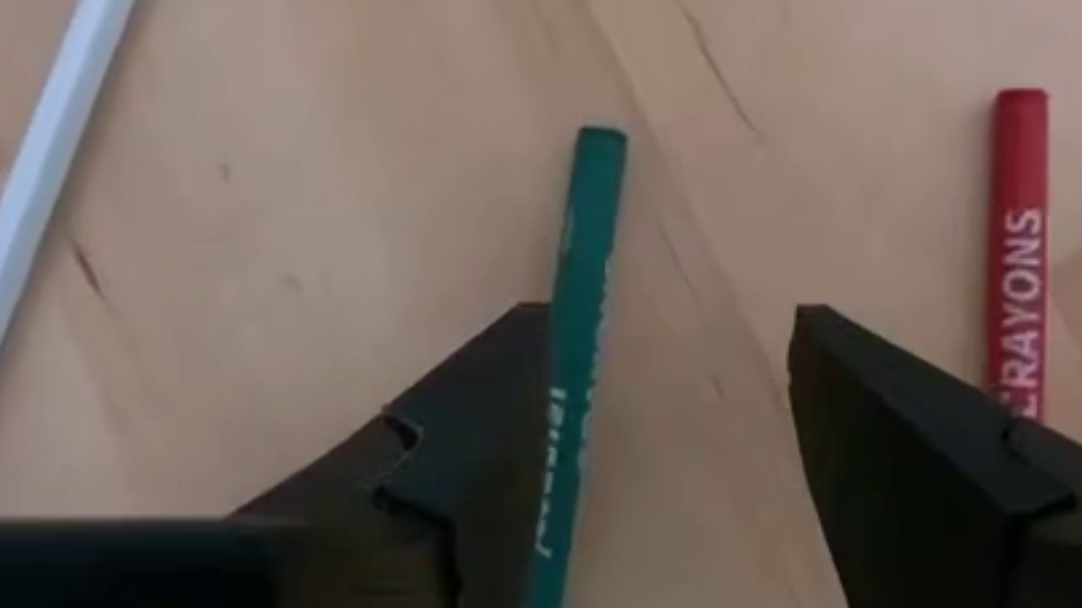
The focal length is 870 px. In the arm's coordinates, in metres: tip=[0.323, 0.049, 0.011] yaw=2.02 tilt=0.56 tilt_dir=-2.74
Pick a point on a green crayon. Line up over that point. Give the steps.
Green crayon: at (582, 345)
Going straight down, the gripper lands at: (662, 339)
Offset right in the picture ≈ -0.012 m
Offset up in the picture ≈ -0.002 m
Picture right, in the arm's axes = (cos(yaw), sin(yaw)) = (cos(2.02), sin(2.02)) = (-0.434, 0.901)
Picture up, in the arm's axes = (-sin(yaw), cos(yaw)) = (-0.901, -0.434)
Move = offset right · picture right + offset up · picture up = -0.012 · (-0.434, 0.901) + (-0.002) · (-0.901, -0.434) = (0.007, -0.010) m
Goal = tip + move = (0.323, 0.049) + (0.007, -0.010) = (0.330, 0.039) m
Length of the move = √(0.007² + (-0.010)²) = 0.012 m
Lined up to begin with (within 0.02 m)? 0.012 < 0.02, so yes
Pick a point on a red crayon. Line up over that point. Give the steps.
Red crayon: at (1019, 249)
Going straight down, the gripper lands at: (662, 339)
Offset right in the picture ≈ 0.055 m
Offset up in the picture ≈ 0.013 m
Picture right, in the arm's axes = (cos(yaw), sin(yaw)) = (cos(2.02), sin(2.02)) = (-0.434, 0.901)
Picture up, in the arm's axes = (-sin(yaw), cos(yaw)) = (-0.901, -0.434)
Move = offset right · picture right + offset up · picture up = 0.055 · (-0.434, 0.901) + 0.013 · (-0.901, -0.434) = (-0.036, 0.044) m
Goal = tip + move = (0.323, 0.049) + (-0.036, 0.044) = (0.287, 0.093) m
Length of the move = √((-0.036)² + 0.044²) = 0.057 m
Lined up to begin with (within 0.02 m)? 0.057 ≥ 0.02, so no
